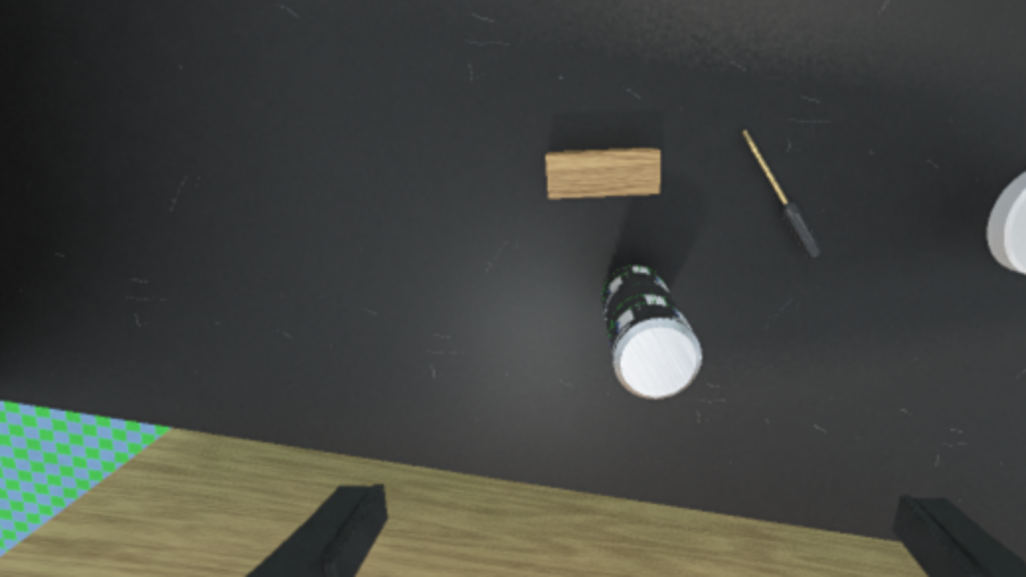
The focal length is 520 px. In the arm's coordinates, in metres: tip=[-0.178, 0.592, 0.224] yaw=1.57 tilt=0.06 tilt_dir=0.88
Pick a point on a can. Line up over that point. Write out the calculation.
Can: pixel (649, 334)
Spot straight below the gripper: (588, 228)
Error right in the picture ≈ 0.032 m
Error up in the picture ≈ -0.038 m
Picture right, in the arm's axes = (cos(yaw), sin(yaw)) = (cos(1.57), sin(1.57)) = (0.001, 1.000)
Picture up, in the arm's axes = (-sin(yaw), cos(yaw)) = (-1.000, 0.001)
Move = error right × picture right + error up × picture up = 0.032 × (0.001, 1.000) + (-0.038) × (-1.000, 0.001) = (0.038, 0.032) m
Goal = tip + move = (-0.178, 0.592) + (0.038, 0.032) = (-0.140, 0.624) m
Length of the move = √(0.038² + 0.032²) = 0.050 m
Lined up to begin with (within 0.02 m)? 0.050 ≥ 0.02, so no
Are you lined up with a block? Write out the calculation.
Block: pixel (603, 172)
Spot straight below the gripper: (588, 228)
Error right in the picture ≈ 0.008 m
Error up in the picture ≈ 0.046 m
Picture right, in the arm's axes = (cos(yaw), sin(yaw)) = (cos(1.57), sin(1.57)) = (0.001, 1.000)
Picture up, in the arm's axes = (-sin(yaw), cos(yaw)) = (-1.000, 0.001)
Move = error right × picture right + error up × picture up = 0.008 × (0.001, 1.000) + 0.046 × (-1.000, 0.001) = (-0.046, 0.008) m
Goal = tip + move = (-0.178, 0.592) + (-0.046, 0.008) = (-0.224, 0.600) m
Length of the move = √((-0.046)² + 0.008²) = 0.047 m
Lined up (within 0.02 m)? 0.047 ≥ 0.02, so no
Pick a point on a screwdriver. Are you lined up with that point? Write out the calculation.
Screwdriver: pixel (791, 212)
Spot straight below the gripper: (588, 228)
Error right in the picture ≈ 0.157 m
Error up in the picture ≈ 0.016 m
Picture right, in the arm's axes = (cos(yaw), sin(yaw)) = (cos(1.57), sin(1.57)) = (0.001, 1.000)
Picture up, in the arm's axes = (-sin(yaw), cos(yaw)) = (-1.000, 0.001)
Move = error right × picture right + error up × picture up = 0.157 × (0.001, 1.000) + 0.016 × (-1.000, 0.001) = (-0.016, 0.157) m
Goal = tip + move = (-0.178, 0.592) + (-0.016, 0.157) = (-0.194, 0.749) m
Length of the move = √((-0.016)² + 0.157²) = 0.158 m
Lined up (within 0.02 m)? 0.158 ≥ 0.02, so no
